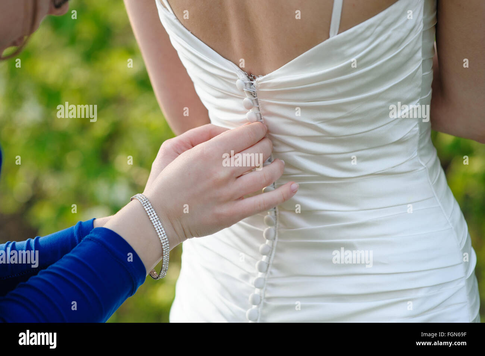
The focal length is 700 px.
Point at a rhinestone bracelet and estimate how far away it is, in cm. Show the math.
Pixel: (160, 235)
Endpoints: (142, 194), (166, 275)
Span in pixels = sqrt((166 - 142)**2 + (275 - 194)**2) = 84 px
True span ~ 7.5 cm
Depth = focal length * true span / span in pixels = 700 * 7.5 / 84 = 62.5 cm
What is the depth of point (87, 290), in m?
0.59
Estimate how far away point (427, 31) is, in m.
0.67
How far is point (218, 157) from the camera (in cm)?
63.6
